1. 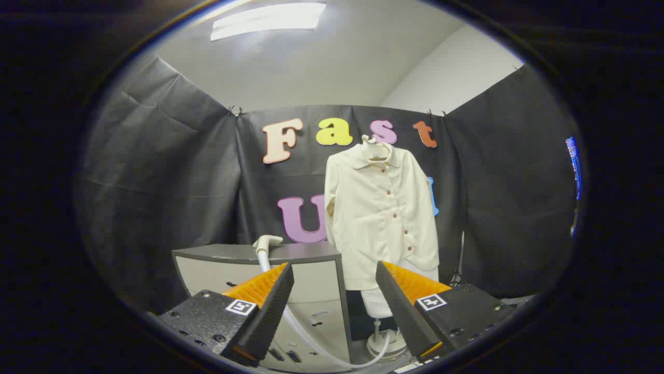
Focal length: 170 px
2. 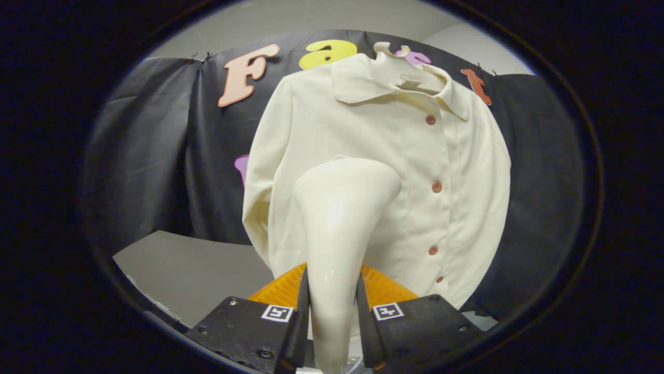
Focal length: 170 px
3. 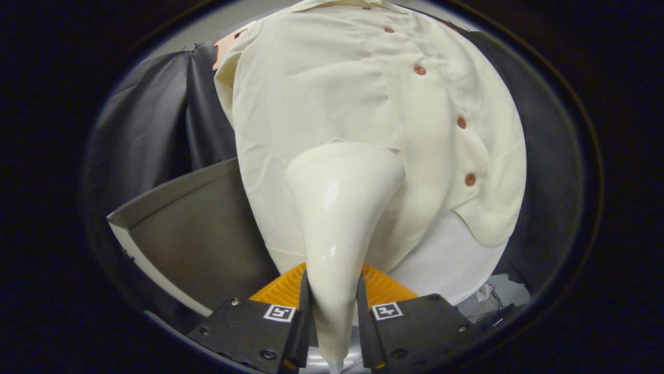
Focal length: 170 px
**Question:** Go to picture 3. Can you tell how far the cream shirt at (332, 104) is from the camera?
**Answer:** Its depth is about 171 millimetres.

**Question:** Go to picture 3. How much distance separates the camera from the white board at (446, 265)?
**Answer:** 201 millimetres, roughly.

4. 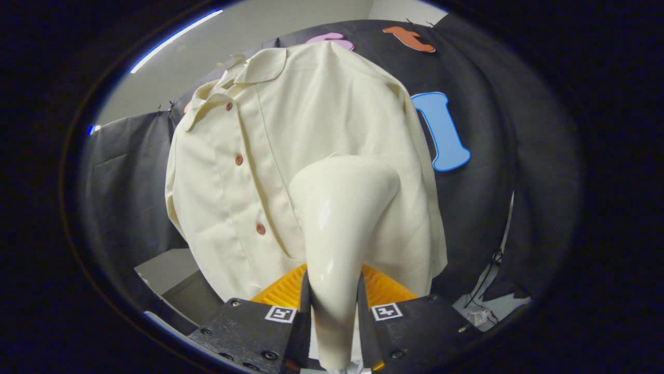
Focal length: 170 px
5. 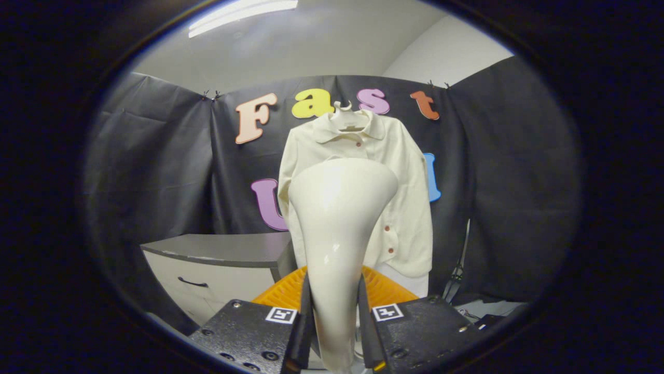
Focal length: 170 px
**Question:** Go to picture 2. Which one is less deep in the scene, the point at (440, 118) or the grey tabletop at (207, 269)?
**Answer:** The point at (440, 118) is nearer the lens.

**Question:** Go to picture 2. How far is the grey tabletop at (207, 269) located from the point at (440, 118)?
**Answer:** 490 millimetres

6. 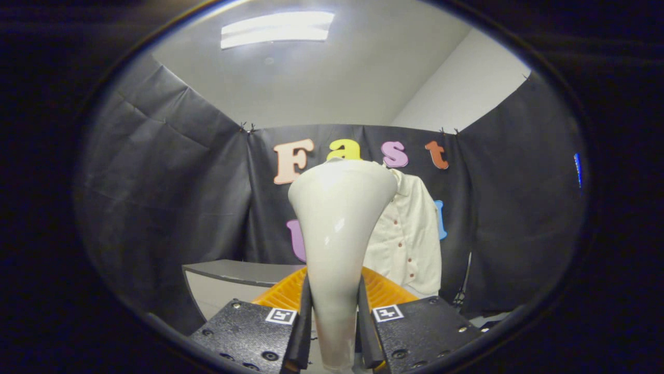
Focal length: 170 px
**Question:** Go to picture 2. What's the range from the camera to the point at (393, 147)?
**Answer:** Roughly 181 millimetres from the viewpoint.

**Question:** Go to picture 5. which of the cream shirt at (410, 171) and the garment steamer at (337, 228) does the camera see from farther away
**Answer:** The cream shirt is the farther one.

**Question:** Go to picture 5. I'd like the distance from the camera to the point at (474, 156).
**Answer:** I'd say 751 millimetres.

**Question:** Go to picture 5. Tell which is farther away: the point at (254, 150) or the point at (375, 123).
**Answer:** Looks like the point at (254, 150).

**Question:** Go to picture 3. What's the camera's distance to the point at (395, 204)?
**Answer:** The camera is 184 millimetres from the point at (395, 204).

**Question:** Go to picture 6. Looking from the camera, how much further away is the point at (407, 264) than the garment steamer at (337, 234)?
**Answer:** by 424 millimetres

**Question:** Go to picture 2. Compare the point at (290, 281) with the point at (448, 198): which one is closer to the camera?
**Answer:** The point at (290, 281) is the nearer one.

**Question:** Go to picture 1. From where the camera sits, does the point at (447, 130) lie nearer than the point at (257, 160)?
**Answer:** Nope

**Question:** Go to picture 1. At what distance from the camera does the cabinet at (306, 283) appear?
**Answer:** Looks like 364 millimetres.

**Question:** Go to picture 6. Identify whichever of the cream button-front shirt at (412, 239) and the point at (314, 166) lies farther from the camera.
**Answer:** The point at (314, 166) is farther.

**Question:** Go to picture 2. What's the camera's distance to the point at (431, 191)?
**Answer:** I'd estimate 186 millimetres.

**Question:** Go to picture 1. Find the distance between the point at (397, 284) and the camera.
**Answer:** I'd estimate 96 millimetres.

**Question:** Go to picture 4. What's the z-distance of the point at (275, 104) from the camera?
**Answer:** 164 millimetres.

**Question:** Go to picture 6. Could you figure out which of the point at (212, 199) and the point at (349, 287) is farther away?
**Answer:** The farther one is the point at (212, 199).

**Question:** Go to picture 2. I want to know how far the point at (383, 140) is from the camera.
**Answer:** 180 millimetres from the camera.

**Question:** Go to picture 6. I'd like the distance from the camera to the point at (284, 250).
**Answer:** 874 millimetres from the camera.

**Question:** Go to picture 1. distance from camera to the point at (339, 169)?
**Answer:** Roughly 650 millimetres.

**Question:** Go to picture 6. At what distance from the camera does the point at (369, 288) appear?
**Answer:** About 98 millimetres from the camera.

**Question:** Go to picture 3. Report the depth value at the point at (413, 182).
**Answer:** It's roughly 181 millimetres from the lens.

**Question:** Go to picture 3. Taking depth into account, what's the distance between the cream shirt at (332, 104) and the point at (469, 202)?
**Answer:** They're about 243 millimetres apart.

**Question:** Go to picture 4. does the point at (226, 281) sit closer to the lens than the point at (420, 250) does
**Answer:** Nope

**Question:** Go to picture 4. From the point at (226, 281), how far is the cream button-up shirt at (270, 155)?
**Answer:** Looks like 228 millimetres.

